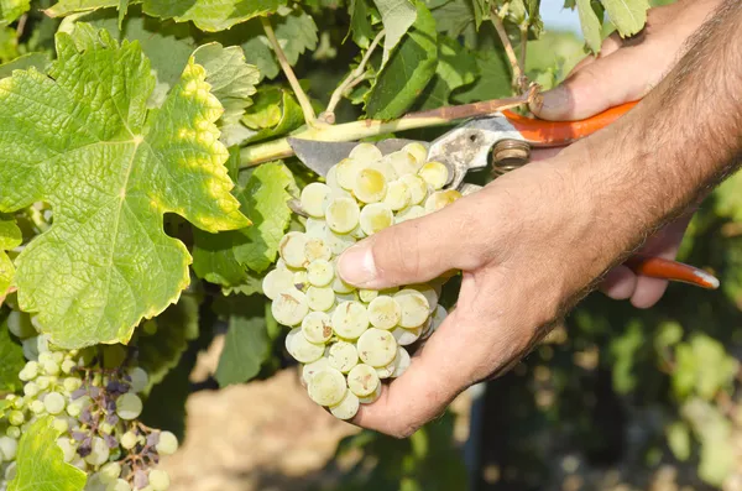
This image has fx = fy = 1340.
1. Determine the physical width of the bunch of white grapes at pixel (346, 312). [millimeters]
70 millimeters
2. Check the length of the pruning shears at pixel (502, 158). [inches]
8.1 inches
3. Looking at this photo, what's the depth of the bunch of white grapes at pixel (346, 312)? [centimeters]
56.8 centimeters
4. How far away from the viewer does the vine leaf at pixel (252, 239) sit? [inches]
23.8 inches
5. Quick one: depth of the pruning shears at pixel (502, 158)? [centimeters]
61.7 centimeters
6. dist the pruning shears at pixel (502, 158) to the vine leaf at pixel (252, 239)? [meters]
0.121 meters
